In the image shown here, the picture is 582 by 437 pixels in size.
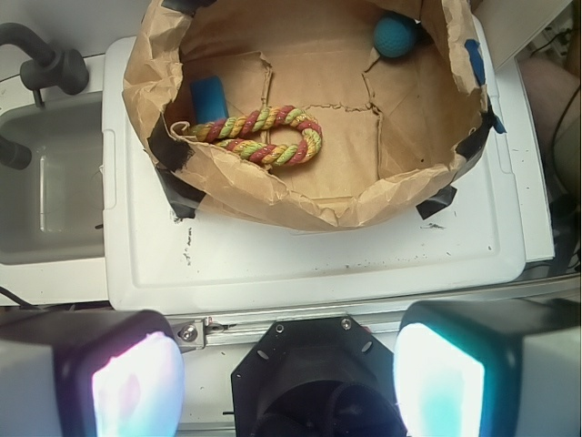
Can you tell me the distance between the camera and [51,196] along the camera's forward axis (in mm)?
316

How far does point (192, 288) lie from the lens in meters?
0.28

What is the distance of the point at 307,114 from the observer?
0.28 m

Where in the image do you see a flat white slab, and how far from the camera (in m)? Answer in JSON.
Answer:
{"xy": [317, 264], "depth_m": 0.277}

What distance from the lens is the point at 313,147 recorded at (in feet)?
0.86

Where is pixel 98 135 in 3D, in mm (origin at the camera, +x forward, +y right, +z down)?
(316, -193, -95)

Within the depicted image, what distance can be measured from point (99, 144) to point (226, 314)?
0.746ft

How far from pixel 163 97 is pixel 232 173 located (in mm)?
73

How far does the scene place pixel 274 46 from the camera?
0.978 feet

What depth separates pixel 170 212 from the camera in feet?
0.94

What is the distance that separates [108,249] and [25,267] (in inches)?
4.15

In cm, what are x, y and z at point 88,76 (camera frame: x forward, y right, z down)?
(31.3, -20.7, -16.2)

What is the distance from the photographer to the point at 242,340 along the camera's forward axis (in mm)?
272

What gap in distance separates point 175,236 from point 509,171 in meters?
0.33

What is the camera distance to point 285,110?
0.900ft
